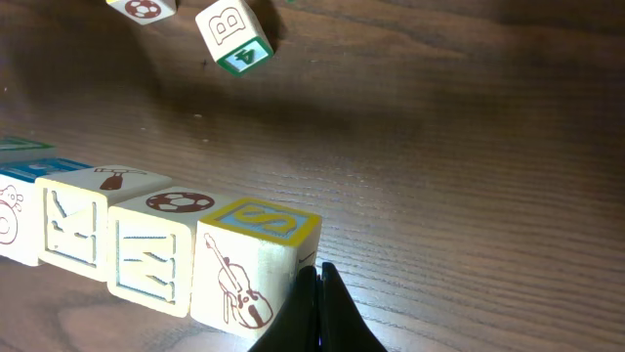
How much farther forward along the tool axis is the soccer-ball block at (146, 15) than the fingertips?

16.2cm

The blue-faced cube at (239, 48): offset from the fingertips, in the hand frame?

4.0cm to the left; 6.2cm up; 11.7cm forward

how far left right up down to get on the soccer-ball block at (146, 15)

11.0cm to the left; 8.1cm up

